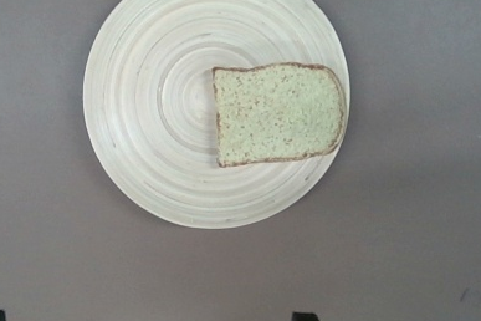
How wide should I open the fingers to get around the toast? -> 14.6 centimeters
